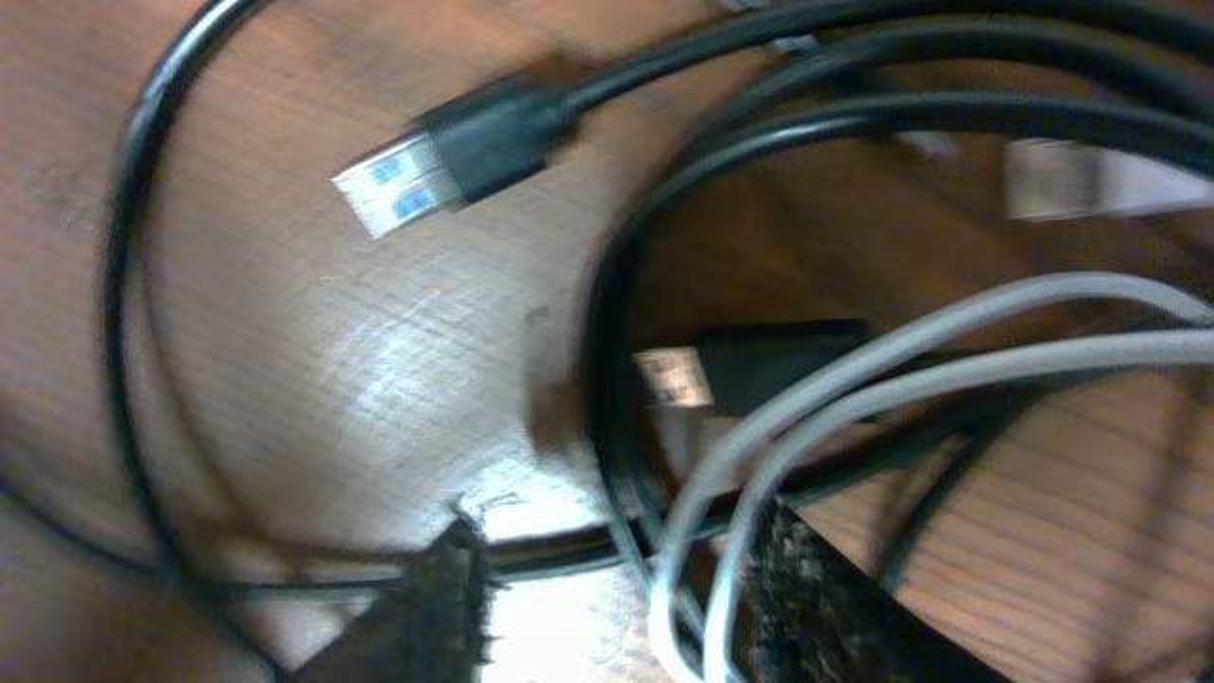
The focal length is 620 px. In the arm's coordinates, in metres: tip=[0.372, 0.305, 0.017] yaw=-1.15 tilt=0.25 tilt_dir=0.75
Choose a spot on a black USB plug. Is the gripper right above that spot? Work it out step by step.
Black USB plug: at (427, 173)
Going straight down, the gripper lands at: (611, 498)
Error right in the picture ≈ -0.032 m
Error up in the picture ≈ 0.060 m
Picture right, in the arm's axes = (cos(yaw), sin(yaw)) = (cos(-1.15), sin(-1.15)) = (0.408, -0.913)
Picture up, in the arm's axes = (-sin(yaw), cos(yaw)) = (0.913, 0.408)
Move = error right · picture right + error up · picture up = -0.032 · (0.408, -0.913) + 0.060 · (0.913, 0.408) = (0.042, 0.054) m
Goal = tip + move = (0.372, 0.305) + (0.042, 0.054) = (0.414, 0.359) m
Distance to move = √(0.042² + 0.054²) = 0.068 m
Lined up (within 0.02 m)? 0.068 ≥ 0.02, so no
